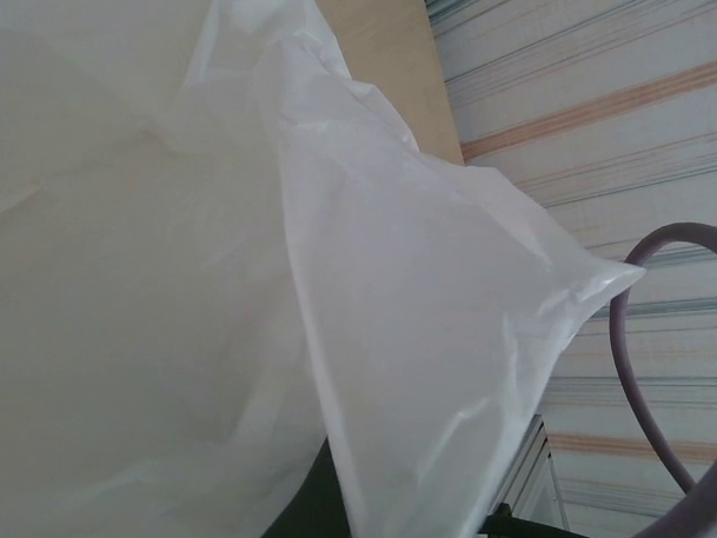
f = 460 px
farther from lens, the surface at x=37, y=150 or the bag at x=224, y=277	The bag at x=224, y=277
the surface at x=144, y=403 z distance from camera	28.0 centimetres
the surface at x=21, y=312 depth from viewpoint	23.6 centimetres
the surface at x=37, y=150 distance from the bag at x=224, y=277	13.5 centimetres
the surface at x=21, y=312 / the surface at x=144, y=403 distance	8.6 centimetres
